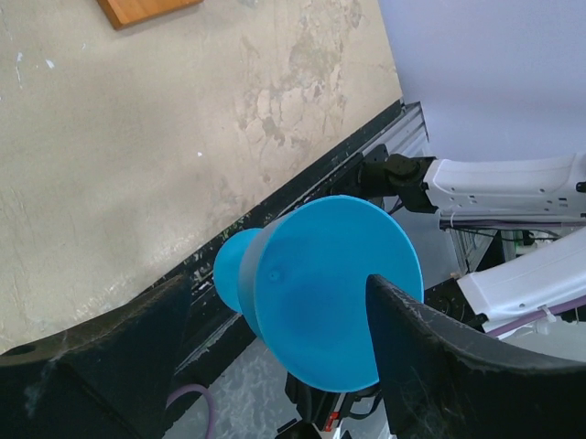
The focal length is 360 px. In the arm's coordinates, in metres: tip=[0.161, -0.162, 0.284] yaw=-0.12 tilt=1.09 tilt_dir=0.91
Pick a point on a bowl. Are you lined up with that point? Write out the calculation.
Bowl: pixel (320, 288)
Spot straight below the gripper: (86, 253)
Gap right in the picture ≈ 0.045 m
Gap up in the picture ≈ -0.010 m
Picture right, in the arm's axes = (cos(yaw), sin(yaw)) = (cos(-0.12), sin(-0.12)) = (0.993, -0.120)
Picture up, in the arm's axes = (-sin(yaw), cos(yaw)) = (0.120, 0.993)
Move = gap right × picture right + gap up × picture up = 0.045 × (0.993, -0.120) + (-0.010) × (0.120, 0.993) = (0.043, -0.015) m
Target = tip + move = (0.161, -0.162) + (0.043, -0.015) = (0.204, -0.177) m
Length of the move = √(0.043² + (-0.015)²) = 0.046 m
Lined up (within 0.02 m)? 0.046 ≥ 0.02, so no
